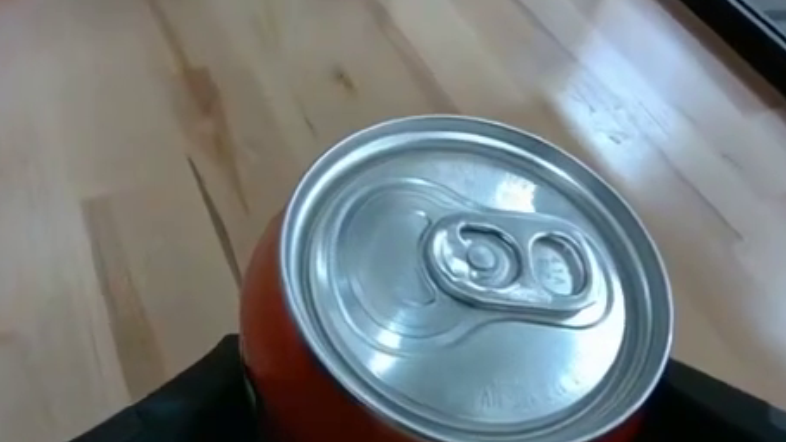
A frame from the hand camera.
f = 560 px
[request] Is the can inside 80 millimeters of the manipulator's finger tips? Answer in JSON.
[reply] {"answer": true}
